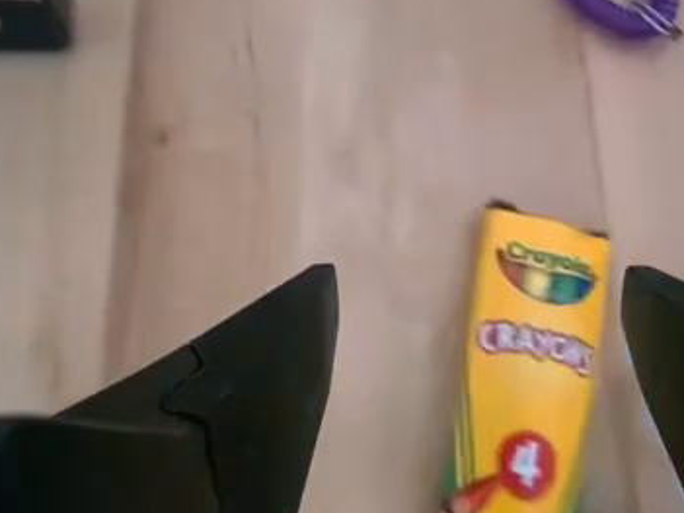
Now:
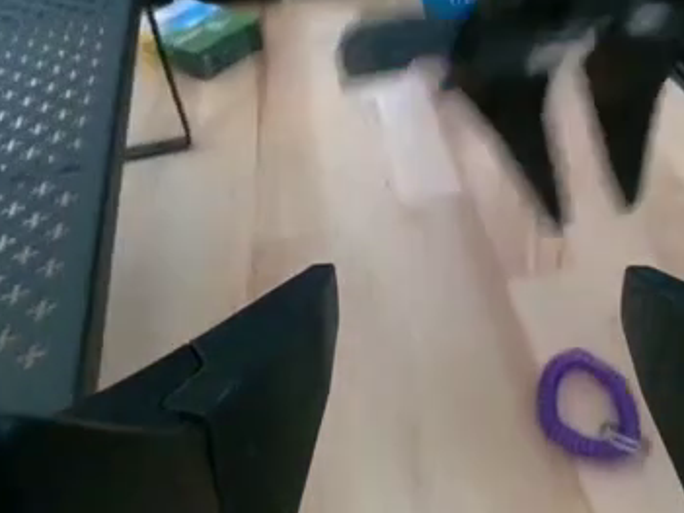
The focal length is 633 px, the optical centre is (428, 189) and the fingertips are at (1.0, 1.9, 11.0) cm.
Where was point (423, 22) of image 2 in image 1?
out of view
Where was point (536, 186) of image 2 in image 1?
out of view
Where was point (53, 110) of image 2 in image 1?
out of view
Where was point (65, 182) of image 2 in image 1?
out of view
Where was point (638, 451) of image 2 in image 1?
[666, 33]
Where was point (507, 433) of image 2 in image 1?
out of view
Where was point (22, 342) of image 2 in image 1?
out of view
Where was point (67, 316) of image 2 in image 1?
out of view
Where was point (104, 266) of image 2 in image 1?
out of view
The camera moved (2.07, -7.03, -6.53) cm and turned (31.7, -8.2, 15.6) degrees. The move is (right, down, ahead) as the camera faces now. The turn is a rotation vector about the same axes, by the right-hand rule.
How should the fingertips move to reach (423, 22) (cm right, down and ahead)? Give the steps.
In image 1: out of view, so can't triangulate
Depth by eye ≈ 22.1 cm
Right of the camera = (x - centre x) × depth / focal length = (423 - 428) × 22.1 / 633 = -0.2 cm
Down from the camera = (y - centre y) × depth / focal length = (22 - 189) × 22.1 / 633 = -5.8 cm
From the fingertips = (right, down, depth) - fingertips = (-0.2, -5.8, 22.1) - (1.0, 1.9, 11.0) = (-1.2, -7.7, 11.1) cm
Between the fingers? no
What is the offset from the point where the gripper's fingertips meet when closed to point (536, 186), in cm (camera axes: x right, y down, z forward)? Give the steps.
In image 1: out of view, so can't triangulate
Depth by eye ≈ 26.0 cm
Right of the camera = (x - centre x) × depth / focal length = (536 - 428) × 26.0 / 633 = 4.4 cm
Down from the camera = (y - centre y) × depth / focal length = (186 - 189) × 26.0 / 633 = -0.1 cm
From the fingertips = (right, down, depth) - fingertips = (4.4, -0.1, 26.0) - (1.0, 1.9, 11.0) = (3.4, -2.0, 15.0) cm
Between the fingers? no
